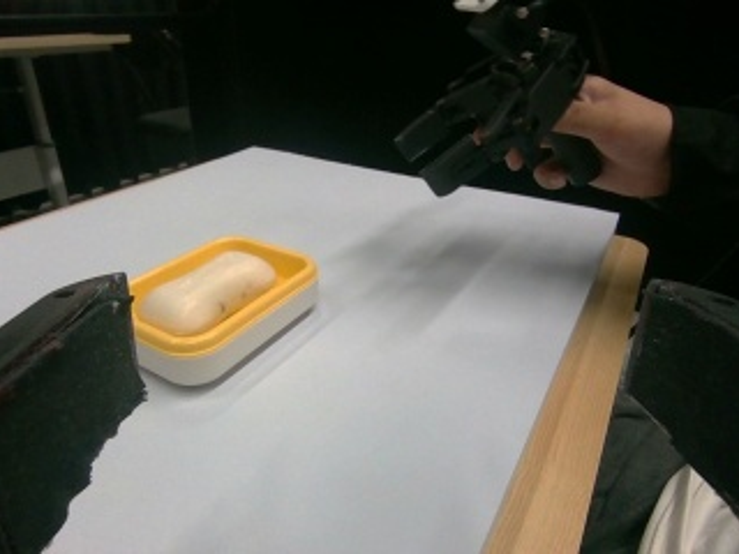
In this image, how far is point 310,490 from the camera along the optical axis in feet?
0.746

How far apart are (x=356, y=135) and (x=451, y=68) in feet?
0.791

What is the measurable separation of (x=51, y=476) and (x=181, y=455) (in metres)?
0.193

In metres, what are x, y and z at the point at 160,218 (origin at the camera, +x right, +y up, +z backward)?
(-0.216, 0.061, -0.504)

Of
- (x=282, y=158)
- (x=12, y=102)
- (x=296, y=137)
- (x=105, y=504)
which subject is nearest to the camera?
(x=105, y=504)

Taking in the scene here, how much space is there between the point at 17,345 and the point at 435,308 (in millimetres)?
324

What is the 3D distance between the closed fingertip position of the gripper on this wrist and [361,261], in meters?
0.319

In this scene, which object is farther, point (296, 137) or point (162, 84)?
point (162, 84)

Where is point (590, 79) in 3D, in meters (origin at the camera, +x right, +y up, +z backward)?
(0.151, 0.136, -0.354)

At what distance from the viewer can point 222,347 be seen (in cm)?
27.5

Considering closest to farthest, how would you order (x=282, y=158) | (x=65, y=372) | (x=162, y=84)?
(x=65, y=372) < (x=282, y=158) < (x=162, y=84)

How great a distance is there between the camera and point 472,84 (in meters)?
0.388

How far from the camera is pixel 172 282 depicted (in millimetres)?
306

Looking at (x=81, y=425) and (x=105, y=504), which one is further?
(x=105, y=504)

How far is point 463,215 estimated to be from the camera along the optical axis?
539mm

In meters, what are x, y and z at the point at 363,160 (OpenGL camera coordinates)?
(-0.014, 0.240, -1.033)

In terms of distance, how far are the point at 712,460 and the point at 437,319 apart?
0.283 metres

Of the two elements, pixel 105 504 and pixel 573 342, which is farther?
pixel 573 342

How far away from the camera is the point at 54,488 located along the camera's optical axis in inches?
2.55

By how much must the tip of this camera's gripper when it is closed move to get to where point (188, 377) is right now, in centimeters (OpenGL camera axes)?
(-10.2, -4.8, -15.7)

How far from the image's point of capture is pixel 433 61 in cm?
87.6

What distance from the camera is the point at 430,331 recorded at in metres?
0.345

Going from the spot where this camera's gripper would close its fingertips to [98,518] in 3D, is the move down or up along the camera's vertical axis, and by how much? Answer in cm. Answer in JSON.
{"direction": "down", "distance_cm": 9.7}

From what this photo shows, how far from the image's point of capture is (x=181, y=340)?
263mm

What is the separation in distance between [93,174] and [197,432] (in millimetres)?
2007

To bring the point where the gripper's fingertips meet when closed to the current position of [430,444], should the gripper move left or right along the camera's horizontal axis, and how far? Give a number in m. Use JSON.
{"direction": "right", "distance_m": 0.029}

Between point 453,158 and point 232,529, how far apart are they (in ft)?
0.827
